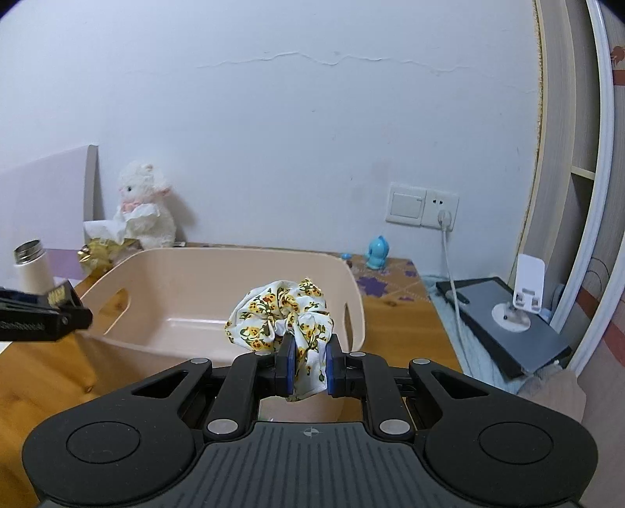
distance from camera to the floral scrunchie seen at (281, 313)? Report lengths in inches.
About 5.9 in.
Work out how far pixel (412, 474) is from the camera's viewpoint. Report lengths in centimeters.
About 4.2 cm.
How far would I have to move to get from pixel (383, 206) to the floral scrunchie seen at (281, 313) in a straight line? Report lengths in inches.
About 22.2 in.
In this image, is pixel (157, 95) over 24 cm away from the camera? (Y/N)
Y.
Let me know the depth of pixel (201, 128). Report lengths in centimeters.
About 59.4 cm.
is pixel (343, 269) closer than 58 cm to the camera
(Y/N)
Y.
